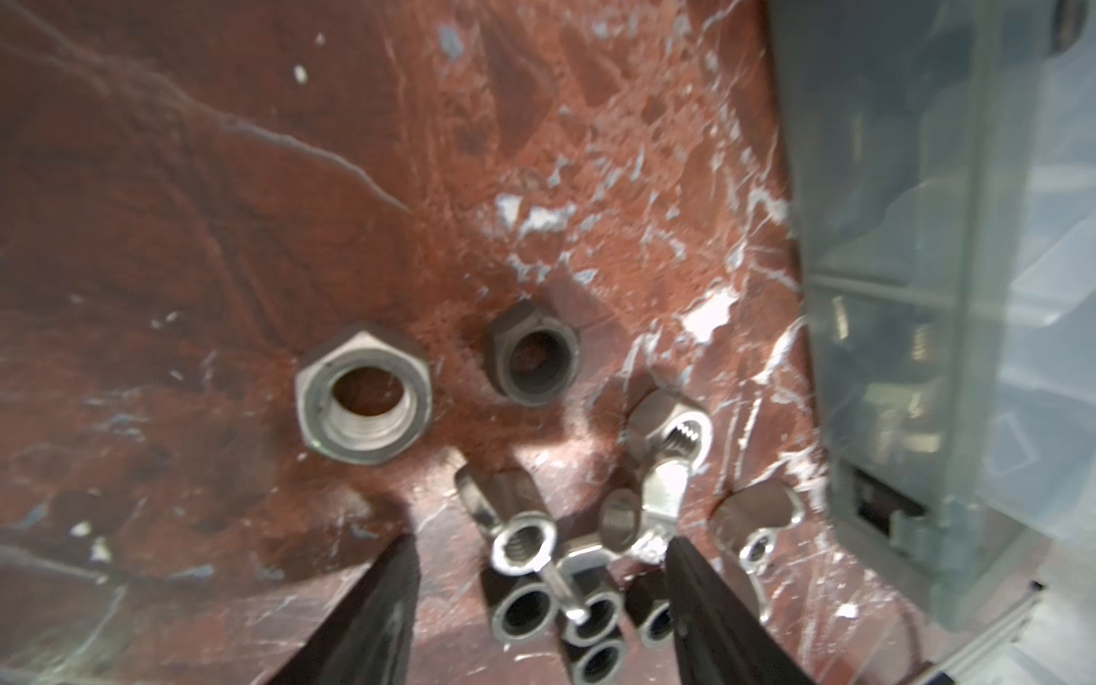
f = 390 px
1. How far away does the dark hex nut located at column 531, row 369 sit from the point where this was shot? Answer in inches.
3.8 in
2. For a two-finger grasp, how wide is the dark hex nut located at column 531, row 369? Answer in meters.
0.023 m
